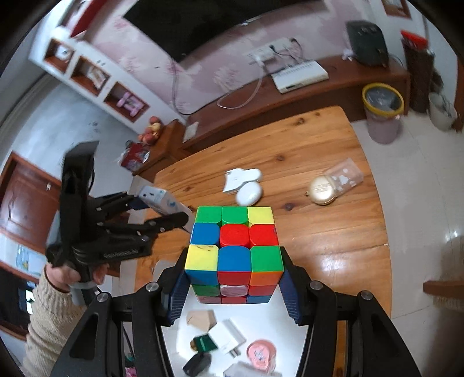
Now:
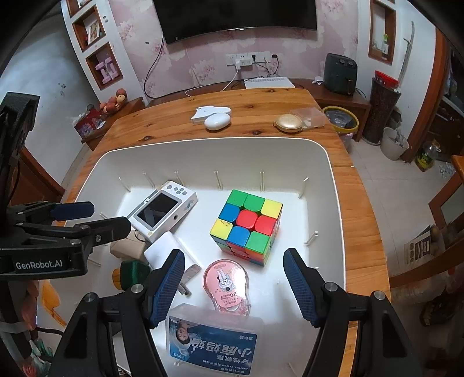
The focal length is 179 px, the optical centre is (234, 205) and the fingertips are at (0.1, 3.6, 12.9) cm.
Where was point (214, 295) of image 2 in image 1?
[252, 360]
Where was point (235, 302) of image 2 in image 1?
[264, 366]
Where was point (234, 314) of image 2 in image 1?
[263, 371]
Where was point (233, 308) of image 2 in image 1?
[263, 368]
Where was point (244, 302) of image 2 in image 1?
[271, 365]
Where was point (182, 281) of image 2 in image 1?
[234, 348]
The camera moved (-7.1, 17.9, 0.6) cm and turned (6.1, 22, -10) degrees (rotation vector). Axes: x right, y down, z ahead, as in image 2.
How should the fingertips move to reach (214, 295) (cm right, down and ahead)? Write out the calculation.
Match in image 1: (252, 360)
Lens distortion: too large to triangulate
Depth by eye: about 16.3 cm
Right of the camera: about -2.1 cm
Down from the camera: about 9.1 cm
Offset = (right, down, depth) - fingertips = (-2.1, 9.1, 16.3) - (0.1, 3.6, 12.9) = (-2.2, 5.5, 3.4) cm
Between the fingers? no
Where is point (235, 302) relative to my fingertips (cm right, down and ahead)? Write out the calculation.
Match in image 1: (264, 366)
Lens distortion: too large to triangulate
Depth by eye: about 15.7 cm
Right of the camera: about 0.1 cm
Down from the camera: about 9.6 cm
Offset = (right, down, depth) - fingertips = (0.1, 9.6, 15.7) - (0.1, 3.6, 12.9) = (0.0, 6.0, 2.8) cm
Between the fingers? no
